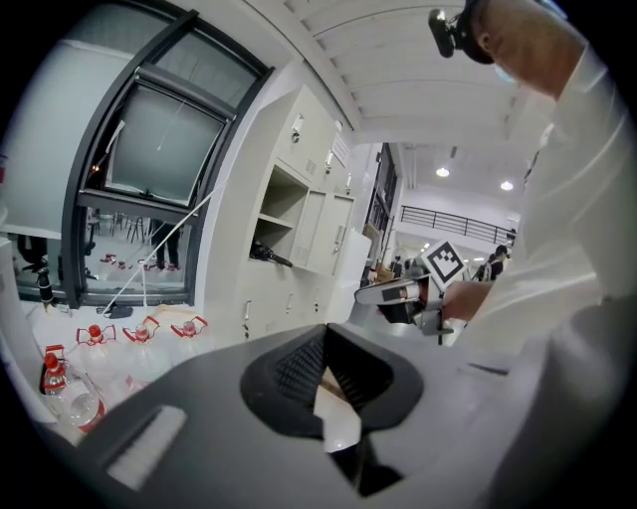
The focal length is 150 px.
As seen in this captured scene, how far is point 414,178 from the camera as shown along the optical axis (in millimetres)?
6106

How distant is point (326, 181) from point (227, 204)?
0.579 meters

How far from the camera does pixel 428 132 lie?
1250 mm

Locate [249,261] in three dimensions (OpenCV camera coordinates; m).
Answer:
(-0.289, 0.039, 0.581)

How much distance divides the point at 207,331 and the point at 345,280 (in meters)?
1.170

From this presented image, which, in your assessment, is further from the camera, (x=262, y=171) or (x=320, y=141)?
(x=320, y=141)

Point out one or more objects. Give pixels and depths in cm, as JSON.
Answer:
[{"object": "umbrella", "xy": [269, 254], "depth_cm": 68.2}]

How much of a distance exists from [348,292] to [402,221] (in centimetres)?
649.1

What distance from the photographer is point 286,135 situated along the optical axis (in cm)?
55.3

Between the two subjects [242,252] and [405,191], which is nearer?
[242,252]

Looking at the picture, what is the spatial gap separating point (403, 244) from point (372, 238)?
4.247 meters

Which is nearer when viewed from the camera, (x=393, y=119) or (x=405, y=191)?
(x=393, y=119)

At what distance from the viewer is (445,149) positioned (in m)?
3.725

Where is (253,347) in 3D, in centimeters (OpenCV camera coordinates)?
(-3.5, 5.0, 6.8)

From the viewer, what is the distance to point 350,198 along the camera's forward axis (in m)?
0.720

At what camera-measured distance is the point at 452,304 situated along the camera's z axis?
19.2 centimetres

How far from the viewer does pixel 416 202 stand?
6.236 m

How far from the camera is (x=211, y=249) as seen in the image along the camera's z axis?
742 millimetres
